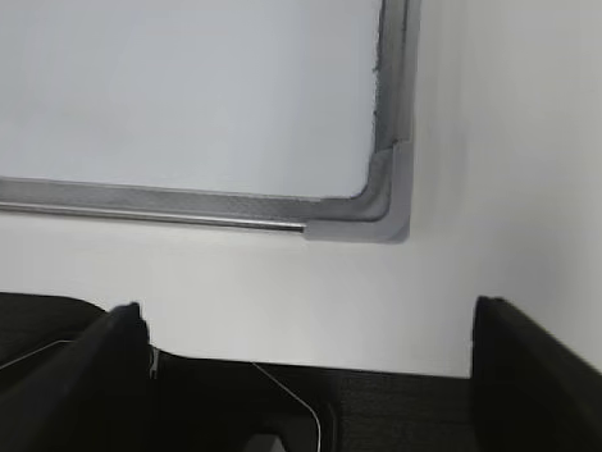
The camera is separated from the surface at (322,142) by 30.3 cm.
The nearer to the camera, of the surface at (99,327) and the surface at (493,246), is the surface at (99,327).
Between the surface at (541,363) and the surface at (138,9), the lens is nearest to the surface at (541,363).
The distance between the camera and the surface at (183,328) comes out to 30.5 cm.
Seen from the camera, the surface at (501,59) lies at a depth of 29.9 cm.
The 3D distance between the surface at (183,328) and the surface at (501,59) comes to 20.0 cm.
